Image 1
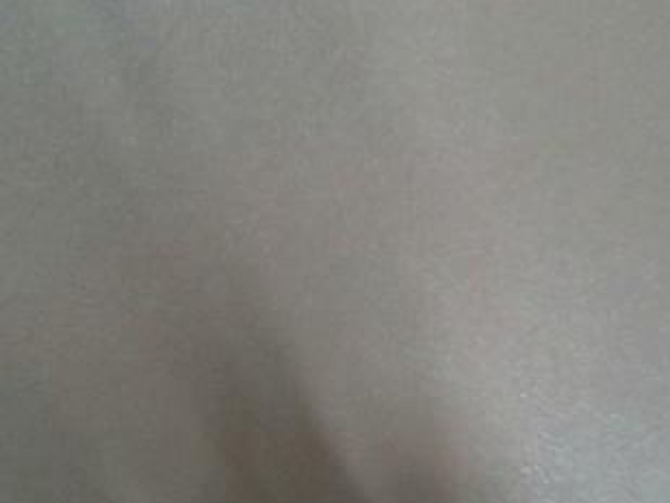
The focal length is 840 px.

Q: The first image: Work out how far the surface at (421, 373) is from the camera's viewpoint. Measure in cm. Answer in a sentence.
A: The surface at (421, 373) sits about 14.9 centimeters away.
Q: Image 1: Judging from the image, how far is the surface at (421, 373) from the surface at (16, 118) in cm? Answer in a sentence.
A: My estimate is 8.3 centimeters.
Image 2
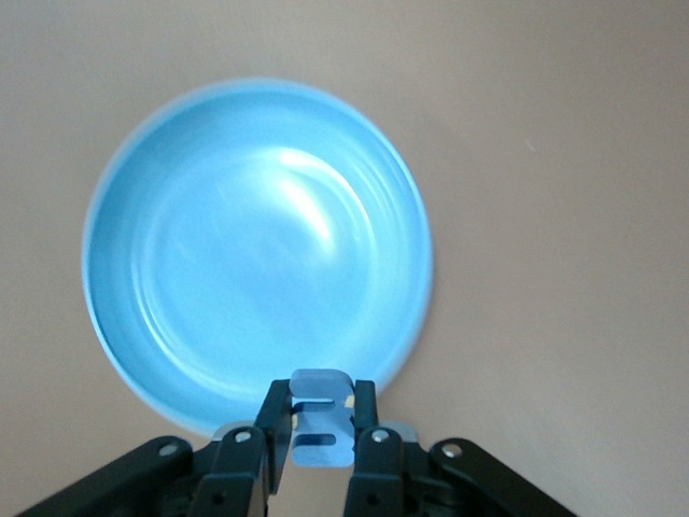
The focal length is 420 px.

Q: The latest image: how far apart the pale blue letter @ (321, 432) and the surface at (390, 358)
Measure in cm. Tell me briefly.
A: Around 7.6 centimeters, point to point.
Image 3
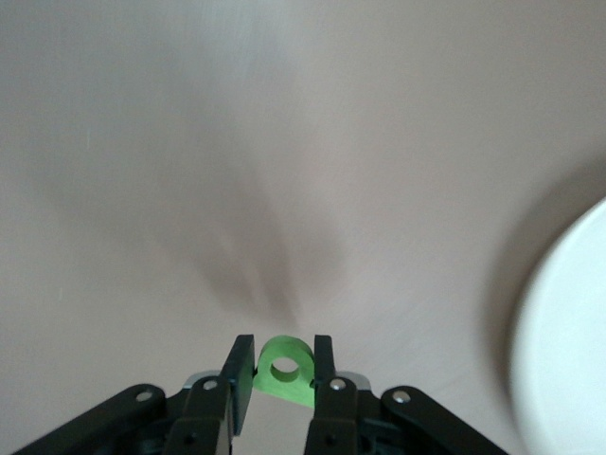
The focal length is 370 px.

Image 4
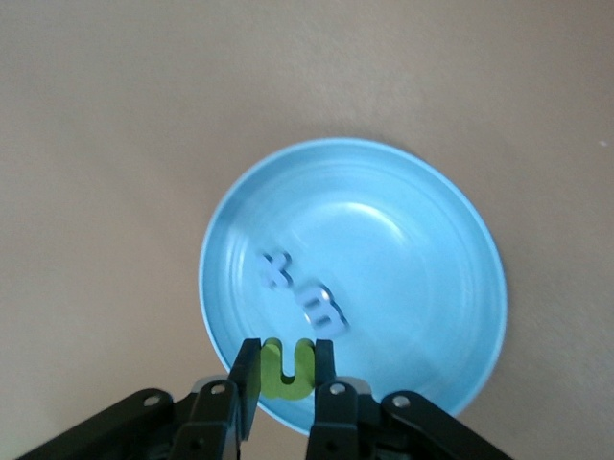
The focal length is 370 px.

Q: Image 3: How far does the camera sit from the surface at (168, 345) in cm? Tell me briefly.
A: Roughly 19.9 centimeters.
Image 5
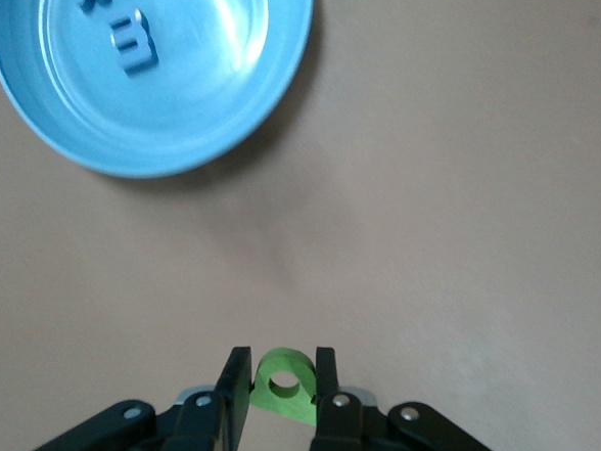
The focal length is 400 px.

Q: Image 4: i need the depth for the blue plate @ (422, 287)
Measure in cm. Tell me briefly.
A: 24.1 centimeters, roughly.
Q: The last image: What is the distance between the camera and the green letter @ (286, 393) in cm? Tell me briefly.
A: Somewhere near 15.2 centimeters.
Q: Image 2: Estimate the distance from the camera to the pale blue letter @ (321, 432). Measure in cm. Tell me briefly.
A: Depth: 15.2 centimeters.
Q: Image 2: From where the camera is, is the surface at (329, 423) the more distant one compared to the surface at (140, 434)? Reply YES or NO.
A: NO
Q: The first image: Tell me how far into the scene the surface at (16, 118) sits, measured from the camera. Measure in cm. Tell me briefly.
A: 14.7 centimeters or so.
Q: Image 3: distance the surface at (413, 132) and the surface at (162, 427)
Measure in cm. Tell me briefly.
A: About 17.0 centimeters.
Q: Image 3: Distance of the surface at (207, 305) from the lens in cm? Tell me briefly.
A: 19.8 centimeters from the camera.
